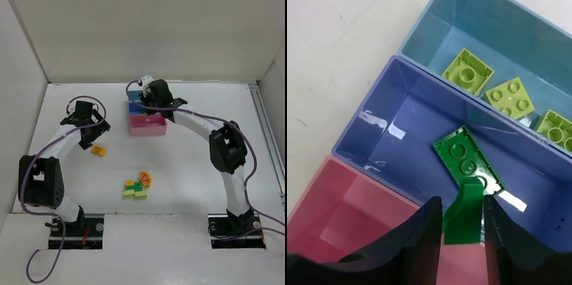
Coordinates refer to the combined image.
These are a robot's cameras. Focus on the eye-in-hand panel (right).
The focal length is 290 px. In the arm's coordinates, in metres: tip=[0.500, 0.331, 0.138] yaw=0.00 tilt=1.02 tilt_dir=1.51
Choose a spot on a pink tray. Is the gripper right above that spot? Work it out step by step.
Pink tray: pixel (317, 207)
Where the gripper would land: (462, 202)
Gap right in the picture: about -0.097 m
Gap up in the picture: about -0.002 m
Picture right, in the arm's axes = (cos(yaw), sin(yaw)) = (cos(0.00), sin(0.00)) = (1.000, 0.000)
Picture up, in the arm's axes = (-sin(yaw), cos(yaw)) = (0.000, 1.000)
Move = gap right * picture right + gap up * picture up = -0.097 * (1.000, 0.000) + (-0.002) * (0.000, 1.000) = (-0.097, -0.002) m
Goal = tip + move = (0.500, 0.331) + (-0.097, -0.002) = (0.403, 0.329) m
Length of the move = sqrt((-0.097)^2 + (-0.002)^2) = 0.097 m
Lined up (within 0.02 m)? 0.097 >= 0.02, so no
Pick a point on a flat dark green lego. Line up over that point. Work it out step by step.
Flat dark green lego: pixel (465, 159)
Where the gripper would land: (462, 202)
Gap right in the picture: about 0.008 m
Gap up in the picture: about 0.036 m
Picture right, in the arm's axes = (cos(yaw), sin(yaw)) = (cos(0.00), sin(0.00)) = (1.000, 0.000)
Picture up, in the arm's axes = (-sin(yaw), cos(yaw)) = (0.000, 1.000)
Move = gap right * picture right + gap up * picture up = 0.008 * (1.000, 0.000) + 0.036 * (0.000, 1.000) = (0.008, 0.036) m
Goal = tip + move = (0.500, 0.331) + (0.008, 0.036) = (0.508, 0.367) m
Length of the move = sqrt(0.008^2 + 0.036^2) = 0.037 m
Lined up already (within 0.02 m)? 0.037 >= 0.02, so no
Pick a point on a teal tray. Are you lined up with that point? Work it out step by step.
Teal tray: pixel (457, 20)
Where the gripper would land: (462, 202)
Gap right in the picture: about 0.000 m
Gap up in the picture: about 0.156 m
Picture right, in the arm's axes = (cos(yaw), sin(yaw)) = (cos(0.00), sin(0.00)) = (1.000, 0.000)
Picture up, in the arm's axes = (-sin(yaw), cos(yaw)) = (0.000, 1.000)
Move = gap right * picture right + gap up * picture up = 0.000 * (1.000, 0.000) + 0.156 * (0.000, 1.000) = (0.000, 0.156) m
Goal = tip + move = (0.500, 0.331) + (0.000, 0.156) = (0.500, 0.487) m
Length of the move = sqrt(0.000^2 + 0.156^2) = 0.156 m
Lined up (within 0.02 m)? 0.156 >= 0.02, so no
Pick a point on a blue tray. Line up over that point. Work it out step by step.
Blue tray: pixel (391, 104)
Where the gripper would land: (462, 202)
Gap right in the picture: about -0.051 m
Gap up in the picture: about 0.077 m
Picture right, in the arm's axes = (cos(yaw), sin(yaw)) = (cos(0.00), sin(0.00)) = (1.000, 0.000)
Picture up, in the arm's axes = (-sin(yaw), cos(yaw)) = (0.000, 1.000)
Move = gap right * picture right + gap up * picture up = -0.051 * (1.000, 0.000) + 0.077 * (0.000, 1.000) = (-0.051, 0.077) m
Goal = tip + move = (0.500, 0.331) + (-0.051, 0.077) = (0.449, 0.408) m
Length of the move = sqrt((-0.051)^2 + 0.077^2) = 0.092 m
Lined up already (within 0.02 m)? 0.092 >= 0.02, so no
